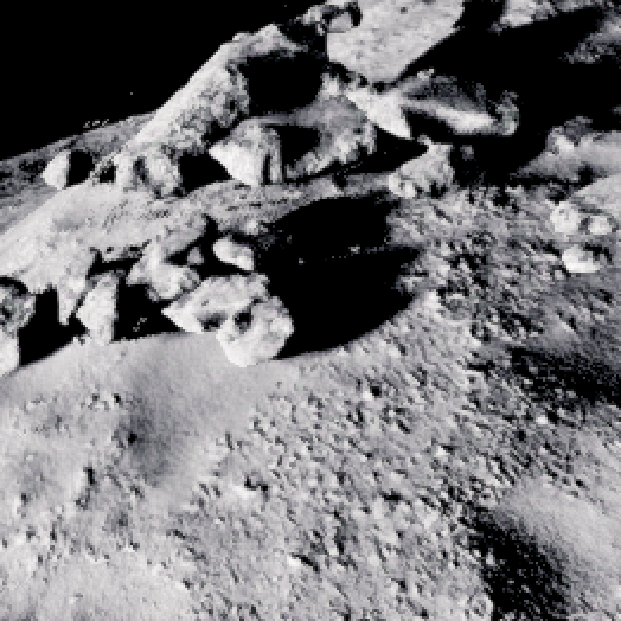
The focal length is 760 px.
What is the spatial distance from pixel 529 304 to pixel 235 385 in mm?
1785

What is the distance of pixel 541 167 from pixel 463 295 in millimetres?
1550

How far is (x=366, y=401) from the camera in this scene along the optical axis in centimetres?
410

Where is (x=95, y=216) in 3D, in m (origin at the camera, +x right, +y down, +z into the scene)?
(-1.95, -0.78, 7.43)

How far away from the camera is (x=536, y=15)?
7.87 metres

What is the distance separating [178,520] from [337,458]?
2.85 feet

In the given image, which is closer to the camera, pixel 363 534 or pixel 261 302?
pixel 363 534

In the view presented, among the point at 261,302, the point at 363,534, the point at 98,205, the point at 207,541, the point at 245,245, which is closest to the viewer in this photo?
the point at 363,534

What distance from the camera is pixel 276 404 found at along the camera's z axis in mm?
4323

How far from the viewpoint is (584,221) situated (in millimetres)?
4795

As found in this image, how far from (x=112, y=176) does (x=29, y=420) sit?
3.63 metres

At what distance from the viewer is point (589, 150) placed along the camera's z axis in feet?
18.6

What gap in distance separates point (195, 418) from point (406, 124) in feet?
9.13

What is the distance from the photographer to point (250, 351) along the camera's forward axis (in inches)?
175

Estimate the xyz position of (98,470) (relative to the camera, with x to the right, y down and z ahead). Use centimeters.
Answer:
(-122, 94, 435)

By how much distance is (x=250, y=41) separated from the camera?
262 inches

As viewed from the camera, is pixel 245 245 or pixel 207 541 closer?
pixel 207 541

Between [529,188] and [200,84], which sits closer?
[529,188]

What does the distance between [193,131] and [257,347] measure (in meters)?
2.27

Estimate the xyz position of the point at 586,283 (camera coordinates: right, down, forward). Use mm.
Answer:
(1594, -132, 4392)

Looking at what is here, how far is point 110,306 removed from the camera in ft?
16.9

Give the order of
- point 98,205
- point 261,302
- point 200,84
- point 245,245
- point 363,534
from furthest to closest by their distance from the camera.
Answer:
point 98,205 → point 200,84 → point 245,245 → point 261,302 → point 363,534

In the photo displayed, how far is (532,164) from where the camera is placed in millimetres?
5740
